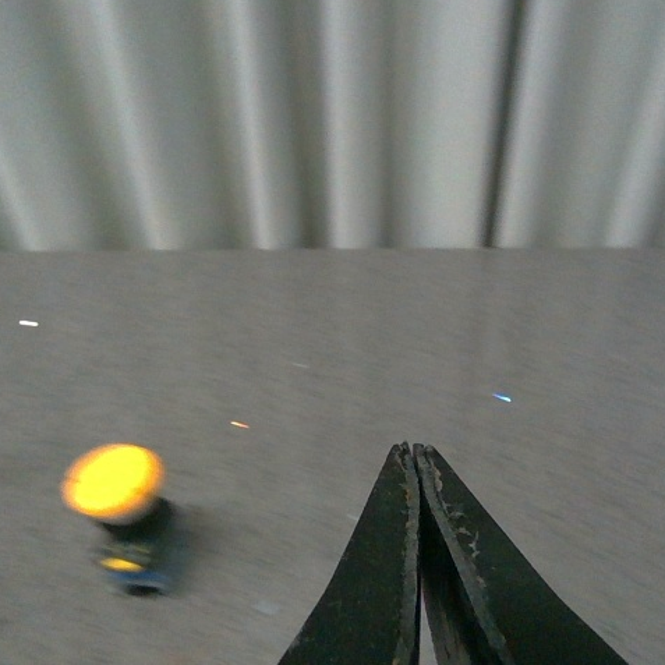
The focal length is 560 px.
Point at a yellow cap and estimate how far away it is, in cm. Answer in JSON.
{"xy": [113, 483], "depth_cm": 25.0}
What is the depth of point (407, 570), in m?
0.068
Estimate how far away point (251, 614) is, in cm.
27.7
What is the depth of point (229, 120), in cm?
56.2
